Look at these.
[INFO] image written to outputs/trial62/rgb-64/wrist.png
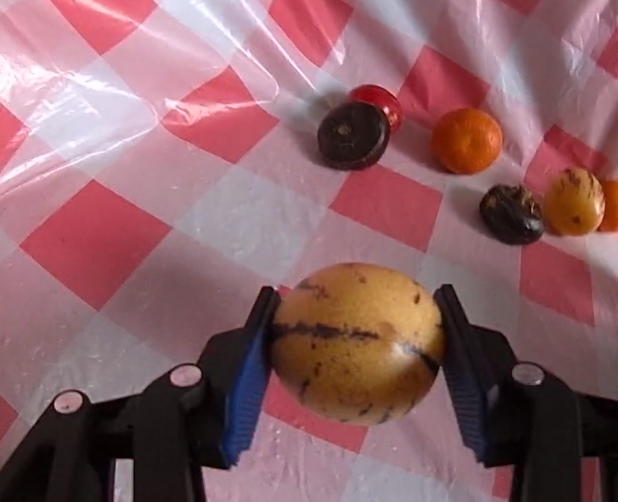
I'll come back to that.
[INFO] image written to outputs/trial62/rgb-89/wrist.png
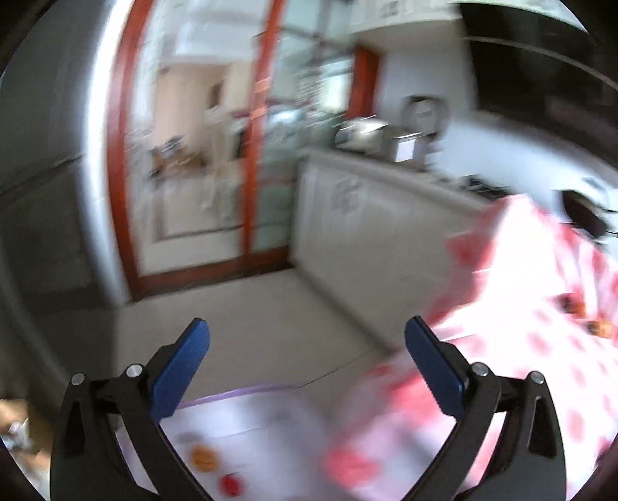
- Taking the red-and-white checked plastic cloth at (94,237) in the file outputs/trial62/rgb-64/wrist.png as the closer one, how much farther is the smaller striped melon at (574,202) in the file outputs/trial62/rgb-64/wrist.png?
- 4.8 cm
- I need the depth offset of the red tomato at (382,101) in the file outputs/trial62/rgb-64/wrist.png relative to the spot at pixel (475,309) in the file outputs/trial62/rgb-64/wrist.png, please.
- 5.1 cm
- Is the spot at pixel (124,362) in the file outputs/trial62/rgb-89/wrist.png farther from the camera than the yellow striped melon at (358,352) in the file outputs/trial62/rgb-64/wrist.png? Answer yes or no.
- yes
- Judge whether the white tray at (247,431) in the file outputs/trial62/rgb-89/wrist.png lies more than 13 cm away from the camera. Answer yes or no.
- yes
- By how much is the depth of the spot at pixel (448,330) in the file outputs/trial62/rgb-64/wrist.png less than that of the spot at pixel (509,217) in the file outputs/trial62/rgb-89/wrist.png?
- 14.0 cm
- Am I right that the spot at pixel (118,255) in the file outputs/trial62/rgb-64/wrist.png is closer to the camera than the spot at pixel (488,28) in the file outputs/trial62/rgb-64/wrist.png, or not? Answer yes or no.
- yes
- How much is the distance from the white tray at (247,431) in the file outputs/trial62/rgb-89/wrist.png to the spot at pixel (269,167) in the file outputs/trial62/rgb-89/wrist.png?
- 132.1 cm
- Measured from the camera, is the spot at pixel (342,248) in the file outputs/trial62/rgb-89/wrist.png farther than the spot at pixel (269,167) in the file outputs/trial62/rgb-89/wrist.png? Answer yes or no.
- no
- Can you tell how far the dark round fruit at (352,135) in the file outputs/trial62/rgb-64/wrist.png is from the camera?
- 22.7 cm
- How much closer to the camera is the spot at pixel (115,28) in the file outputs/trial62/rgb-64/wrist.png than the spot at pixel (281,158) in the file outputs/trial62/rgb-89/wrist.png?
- 117.0 cm
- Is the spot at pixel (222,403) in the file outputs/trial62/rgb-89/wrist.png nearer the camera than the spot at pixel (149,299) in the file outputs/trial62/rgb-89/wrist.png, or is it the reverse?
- the spot at pixel (222,403) in the file outputs/trial62/rgb-89/wrist.png
